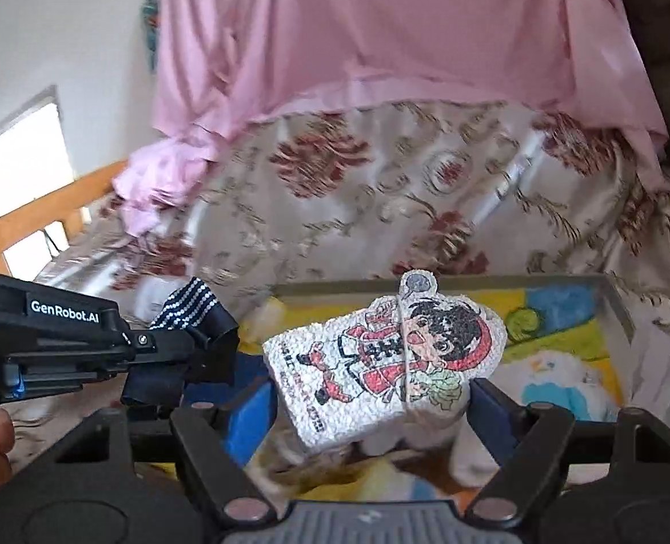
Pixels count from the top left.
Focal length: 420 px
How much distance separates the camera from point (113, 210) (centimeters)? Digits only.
69

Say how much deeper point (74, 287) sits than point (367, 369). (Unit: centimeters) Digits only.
32

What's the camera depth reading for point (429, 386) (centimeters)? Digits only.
14

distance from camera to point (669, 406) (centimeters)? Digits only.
17

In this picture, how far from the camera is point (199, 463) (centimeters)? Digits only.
7

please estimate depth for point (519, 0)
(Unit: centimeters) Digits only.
70

